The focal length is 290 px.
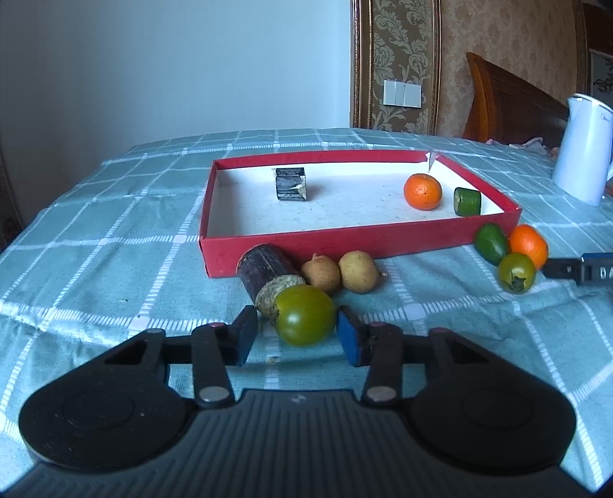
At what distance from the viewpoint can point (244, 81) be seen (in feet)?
2.457

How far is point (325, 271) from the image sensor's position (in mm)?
173

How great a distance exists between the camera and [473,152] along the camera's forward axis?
0.551 metres

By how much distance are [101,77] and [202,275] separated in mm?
816

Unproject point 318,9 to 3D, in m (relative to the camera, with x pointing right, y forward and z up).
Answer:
(0.065, 0.682, 0.740)

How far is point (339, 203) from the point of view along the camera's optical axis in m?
0.293

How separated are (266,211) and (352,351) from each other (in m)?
0.194

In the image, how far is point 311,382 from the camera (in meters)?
0.129

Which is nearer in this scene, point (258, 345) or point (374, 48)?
point (258, 345)

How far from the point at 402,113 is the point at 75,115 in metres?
1.084

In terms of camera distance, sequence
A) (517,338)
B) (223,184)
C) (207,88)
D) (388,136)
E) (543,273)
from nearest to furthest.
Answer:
(517,338)
(543,273)
(223,184)
(388,136)
(207,88)

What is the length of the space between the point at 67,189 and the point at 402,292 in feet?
3.280

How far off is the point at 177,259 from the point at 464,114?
1318 millimetres

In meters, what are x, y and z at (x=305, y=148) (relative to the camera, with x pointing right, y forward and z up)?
(0.013, 0.492, 0.168)

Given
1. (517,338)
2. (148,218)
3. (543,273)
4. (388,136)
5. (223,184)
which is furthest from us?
(388,136)

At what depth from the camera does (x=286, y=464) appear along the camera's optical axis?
0.039 meters

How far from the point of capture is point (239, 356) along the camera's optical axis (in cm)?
10.0

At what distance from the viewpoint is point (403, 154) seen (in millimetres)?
371

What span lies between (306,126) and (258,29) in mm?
365

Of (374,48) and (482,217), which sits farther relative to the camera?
(374,48)

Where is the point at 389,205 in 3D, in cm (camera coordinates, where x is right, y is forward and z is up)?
(9.8, 29.5, 3.9)

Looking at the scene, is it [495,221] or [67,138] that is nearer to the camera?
[495,221]

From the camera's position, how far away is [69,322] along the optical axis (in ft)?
0.487
